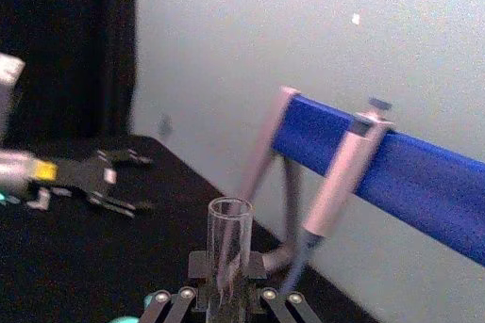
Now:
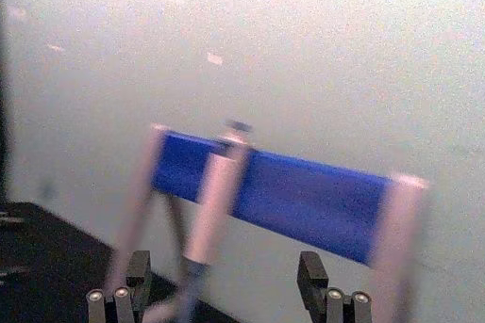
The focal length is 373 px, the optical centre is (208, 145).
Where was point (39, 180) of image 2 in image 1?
[160, 118]
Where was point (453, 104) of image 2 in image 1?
out of view
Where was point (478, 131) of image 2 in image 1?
out of view
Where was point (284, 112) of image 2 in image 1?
[432, 88]
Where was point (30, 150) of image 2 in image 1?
[155, 89]
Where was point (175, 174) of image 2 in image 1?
[301, 142]
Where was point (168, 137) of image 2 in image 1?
[297, 102]
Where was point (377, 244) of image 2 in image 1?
out of view
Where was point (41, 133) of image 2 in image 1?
[166, 75]
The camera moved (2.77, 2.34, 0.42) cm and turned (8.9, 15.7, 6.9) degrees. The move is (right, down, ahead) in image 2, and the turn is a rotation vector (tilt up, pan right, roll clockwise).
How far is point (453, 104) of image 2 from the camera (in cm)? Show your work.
Match in image 1: out of view, so can't triangulate
Depth by eye ≈ 34.4 cm
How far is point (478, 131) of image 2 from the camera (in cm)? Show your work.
Match in image 1: out of view, so can't triangulate
Depth by eye ≈ 33.3 cm
